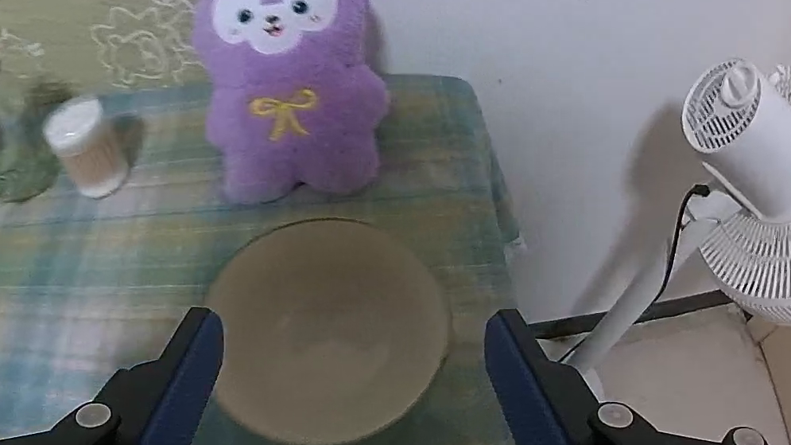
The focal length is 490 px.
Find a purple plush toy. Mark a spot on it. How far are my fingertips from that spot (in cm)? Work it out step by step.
Where the fingertips would meet: pixel (356, 325), depth ≈ 12.9 cm
Purple plush toy: pixel (278, 25), depth ≈ 32.2 cm
Forward = object depth − fingertip depth = 32.2 − 12.9 = 19.3 cm
Right of the fingertips ≈ -5.2 cm
Down from the fingertips ≈ -15.0 cm
Distance = √(forward² + right² + down²) = √(19.3² + (-5.2)² + (-15.0)²) = 25.0 cm
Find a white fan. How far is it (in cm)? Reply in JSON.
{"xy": [773, 165], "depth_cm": 30.2}
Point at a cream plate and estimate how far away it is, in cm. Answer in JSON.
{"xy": [336, 322], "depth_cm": 26.8}
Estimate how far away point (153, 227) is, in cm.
36.6
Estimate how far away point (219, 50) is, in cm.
33.4
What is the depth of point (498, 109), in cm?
50.8
